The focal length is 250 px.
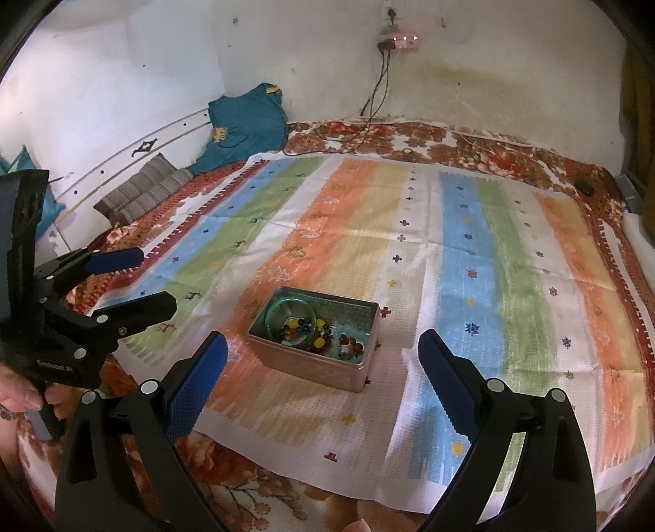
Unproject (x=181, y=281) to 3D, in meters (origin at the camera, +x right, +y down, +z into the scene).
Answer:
(-0.292, 0.027, 0.444)

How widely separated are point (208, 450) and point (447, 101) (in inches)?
48.59

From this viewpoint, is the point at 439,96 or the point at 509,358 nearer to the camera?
the point at 509,358

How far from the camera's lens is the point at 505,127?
730mm

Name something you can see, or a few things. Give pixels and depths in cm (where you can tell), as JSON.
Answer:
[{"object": "metal tin", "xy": [315, 360], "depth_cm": 25.3}, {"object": "green bangle", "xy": [289, 311]}]

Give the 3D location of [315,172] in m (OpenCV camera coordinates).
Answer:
(-0.035, -0.292, 0.736)

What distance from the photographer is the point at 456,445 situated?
206mm

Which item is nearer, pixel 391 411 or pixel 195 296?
pixel 391 411

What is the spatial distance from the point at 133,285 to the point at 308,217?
439mm

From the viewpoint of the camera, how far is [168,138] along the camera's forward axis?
896 mm

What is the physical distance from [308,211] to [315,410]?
1.451 ft

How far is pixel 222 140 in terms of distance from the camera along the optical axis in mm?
949

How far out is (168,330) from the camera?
1.161 ft

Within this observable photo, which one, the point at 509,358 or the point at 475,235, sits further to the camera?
the point at 475,235

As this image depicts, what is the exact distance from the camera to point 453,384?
3.04 inches

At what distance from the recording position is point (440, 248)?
1.444 feet

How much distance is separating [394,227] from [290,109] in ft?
3.24

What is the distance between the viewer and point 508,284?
362 millimetres
